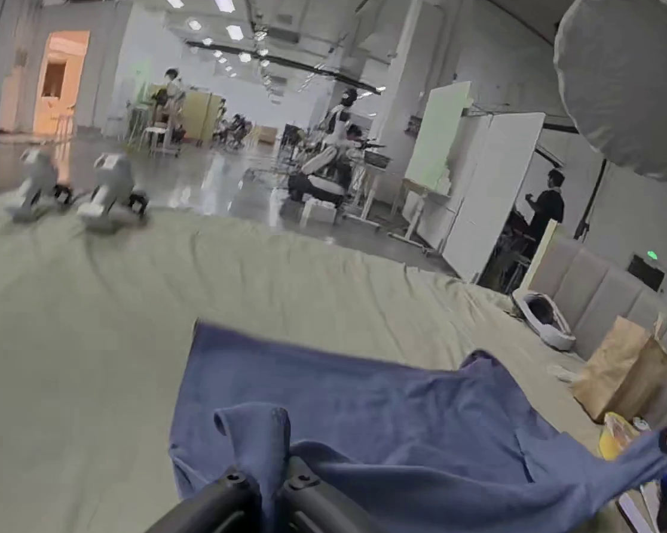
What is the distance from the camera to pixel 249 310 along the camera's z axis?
0.553m

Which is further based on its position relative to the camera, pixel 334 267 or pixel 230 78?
pixel 230 78

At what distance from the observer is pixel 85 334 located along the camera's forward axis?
0.349m

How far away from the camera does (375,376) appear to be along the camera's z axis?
1.614 ft

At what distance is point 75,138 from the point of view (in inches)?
186.89

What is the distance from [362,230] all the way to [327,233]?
73.2cm

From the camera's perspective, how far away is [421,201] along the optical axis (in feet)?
14.400

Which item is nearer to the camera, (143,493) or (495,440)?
(143,493)

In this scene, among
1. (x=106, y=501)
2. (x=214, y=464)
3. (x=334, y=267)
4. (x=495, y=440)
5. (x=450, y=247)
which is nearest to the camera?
(x=106, y=501)

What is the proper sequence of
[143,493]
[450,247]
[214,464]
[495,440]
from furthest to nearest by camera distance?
1. [450,247]
2. [495,440]
3. [214,464]
4. [143,493]

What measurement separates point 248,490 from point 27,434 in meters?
0.300

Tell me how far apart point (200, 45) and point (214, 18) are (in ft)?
2.718

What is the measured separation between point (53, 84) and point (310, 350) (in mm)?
7847

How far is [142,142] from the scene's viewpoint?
4744 mm

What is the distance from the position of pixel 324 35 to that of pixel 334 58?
1.988ft

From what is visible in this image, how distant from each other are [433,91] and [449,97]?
506mm

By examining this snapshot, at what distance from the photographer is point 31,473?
0.167 m

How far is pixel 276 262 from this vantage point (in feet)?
2.599

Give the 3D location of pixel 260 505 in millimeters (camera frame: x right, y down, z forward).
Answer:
(-17, 64, 74)

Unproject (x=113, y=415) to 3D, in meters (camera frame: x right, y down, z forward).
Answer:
(-0.217, 0.147, 0.265)

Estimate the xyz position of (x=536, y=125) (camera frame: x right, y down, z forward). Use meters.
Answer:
(1.791, -1.251, 2.524)

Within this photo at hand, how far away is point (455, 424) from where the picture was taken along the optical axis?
0.447 meters

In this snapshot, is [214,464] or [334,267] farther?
[334,267]
